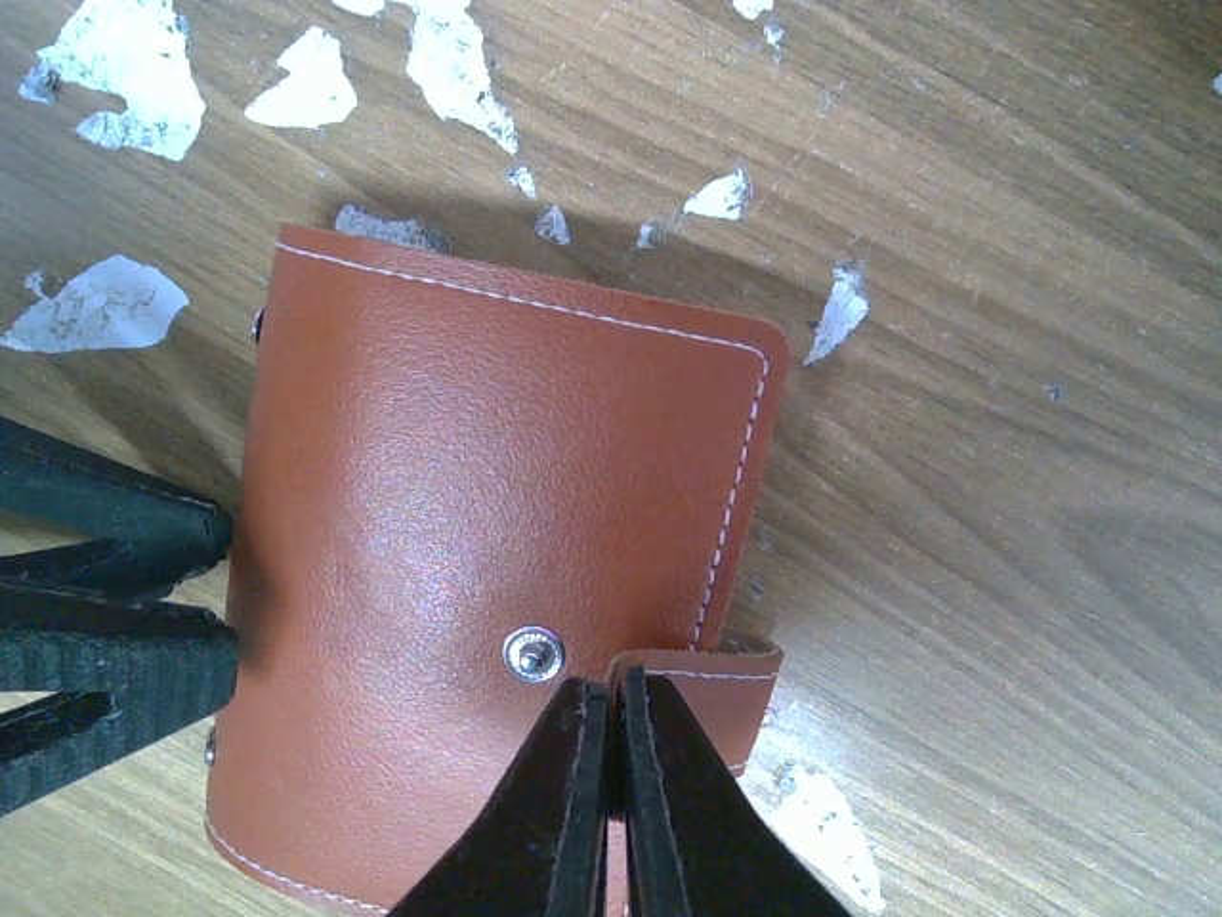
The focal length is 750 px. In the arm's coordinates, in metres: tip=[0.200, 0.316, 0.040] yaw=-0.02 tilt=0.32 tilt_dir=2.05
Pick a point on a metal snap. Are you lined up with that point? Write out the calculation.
Metal snap: pixel (531, 650)
Spot straight below the gripper: (617, 718)
Gap right in the image ≈ -0.015 m
Gap up in the image ≈ 0.004 m
Image right, in the arm's axes = (cos(yaw), sin(yaw)) = (cos(-0.02), sin(-0.02)) = (1.000, -0.020)
Image up, in the arm's axes = (-sin(yaw), cos(yaw)) = (0.020, 1.000)
Move = gap right × image right + gap up × image up = -0.015 × (1.000, -0.020) + 0.004 × (0.020, 1.000) = (-0.015, 0.004) m
Target = tip + move = (0.200, 0.316) + (-0.015, 0.004) = (0.185, 0.320) m
Distance to move = √((-0.015)² + 0.004²) = 0.016 m
Lined up (within 0.02 m)? 0.016 < 0.02, so yes
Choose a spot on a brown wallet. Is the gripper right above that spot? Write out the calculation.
Brown wallet: pixel (503, 469)
Spot straight below the gripper: (617, 718)
Gap right in the image ≈ -0.018 m
Gap up in the image ≈ 0.030 m
Image right, in the arm's axes = (cos(yaw), sin(yaw)) = (cos(-0.02), sin(-0.02)) = (1.000, -0.020)
Image up, in the arm's axes = (-sin(yaw), cos(yaw)) = (0.020, 1.000)
Move = gap right × image right + gap up × image up = -0.018 × (1.000, -0.020) + 0.030 × (0.020, 1.000) = (-0.017, 0.030) m
Target = tip + move = (0.200, 0.316) + (-0.017, 0.030) = (0.183, 0.346) m
Distance to move = √((-0.017)² + 0.030²) = 0.034 m
Lined up (within 0.02 m)? 0.034 ≥ 0.02, so no
